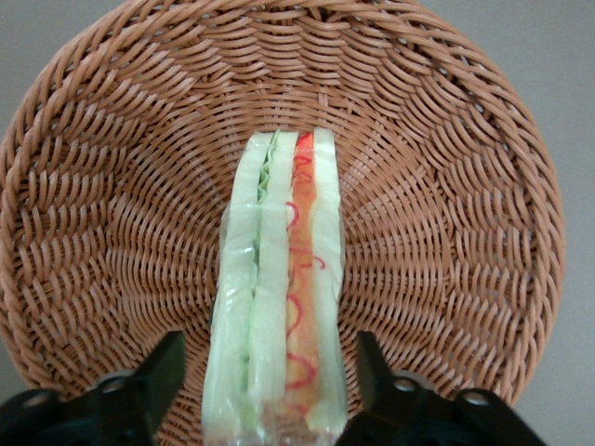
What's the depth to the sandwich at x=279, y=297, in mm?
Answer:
That's 133mm.
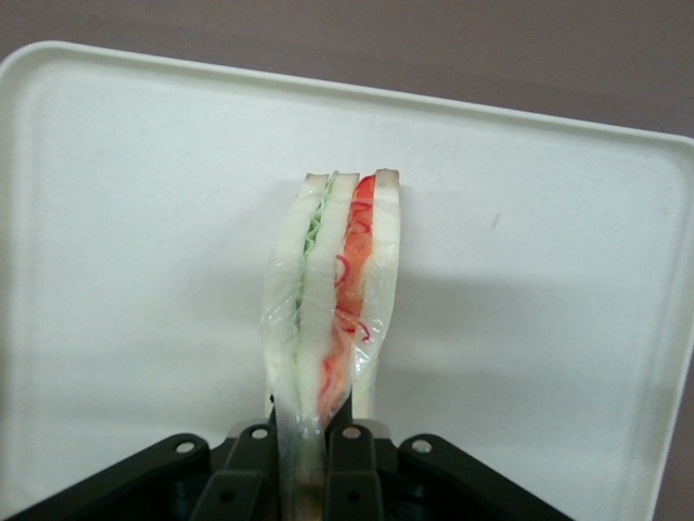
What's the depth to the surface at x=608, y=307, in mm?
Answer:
That's 236mm.
